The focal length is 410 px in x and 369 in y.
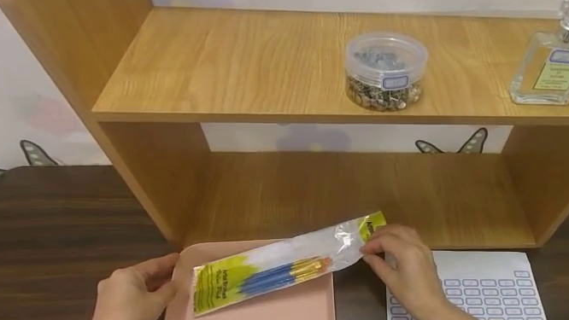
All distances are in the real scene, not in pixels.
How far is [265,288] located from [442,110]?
1.001 feet

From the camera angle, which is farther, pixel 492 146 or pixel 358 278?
pixel 492 146

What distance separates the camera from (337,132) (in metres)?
0.67

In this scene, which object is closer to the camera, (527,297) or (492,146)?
(527,297)

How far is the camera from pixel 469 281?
0.49 meters

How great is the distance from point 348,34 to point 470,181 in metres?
0.32

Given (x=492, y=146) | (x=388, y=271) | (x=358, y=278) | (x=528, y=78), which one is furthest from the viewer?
(x=492, y=146)

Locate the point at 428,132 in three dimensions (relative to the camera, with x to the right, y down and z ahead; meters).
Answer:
(0.234, -0.053, 0.654)

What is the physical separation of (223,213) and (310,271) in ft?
0.58

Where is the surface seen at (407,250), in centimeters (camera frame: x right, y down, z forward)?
(12.8, 10.5, 40.9)

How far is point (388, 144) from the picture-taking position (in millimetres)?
664

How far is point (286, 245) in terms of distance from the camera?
0.53 metres

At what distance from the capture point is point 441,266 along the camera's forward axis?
1.694 feet

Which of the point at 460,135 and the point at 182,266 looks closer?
the point at 182,266

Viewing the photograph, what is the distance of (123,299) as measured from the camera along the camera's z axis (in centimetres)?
41.6

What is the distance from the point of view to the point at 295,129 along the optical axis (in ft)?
2.20

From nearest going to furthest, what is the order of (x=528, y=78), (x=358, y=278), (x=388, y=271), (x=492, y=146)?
1. (x=528, y=78)
2. (x=388, y=271)
3. (x=358, y=278)
4. (x=492, y=146)

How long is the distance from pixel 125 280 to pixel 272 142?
0.33 meters

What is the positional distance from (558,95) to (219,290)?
1.442 ft

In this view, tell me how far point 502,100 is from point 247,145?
0.42 m

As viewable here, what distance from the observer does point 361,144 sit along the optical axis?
668mm

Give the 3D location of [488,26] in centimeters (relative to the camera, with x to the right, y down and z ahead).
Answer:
(23.0, -17.0, 45.3)

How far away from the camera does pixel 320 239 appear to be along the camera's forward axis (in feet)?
1.69
